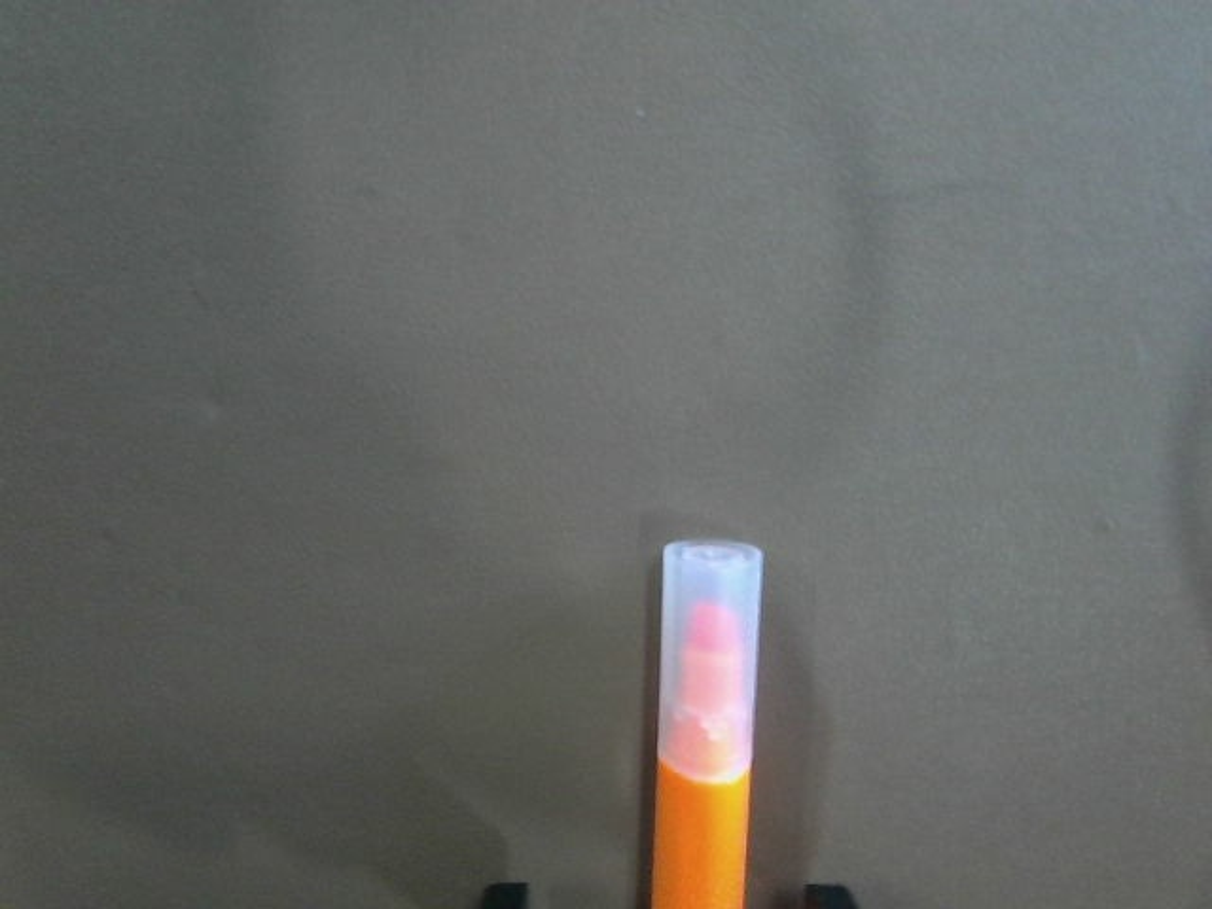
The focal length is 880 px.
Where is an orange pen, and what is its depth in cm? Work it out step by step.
Position in the image: (712, 576)
Edge pixels: (659, 723), (752, 726)
Apparent size = sqrt((752 - 659)^2 + (726 - 723)^2) = 93 px
Physical size ≈ 1.5 cm
Distance from the camera = focal length * physical size / apparent size = 880 * 1.5 / 93 = 14.2 cm
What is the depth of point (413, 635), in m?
0.149
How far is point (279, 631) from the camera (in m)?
0.149
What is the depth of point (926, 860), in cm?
15.3
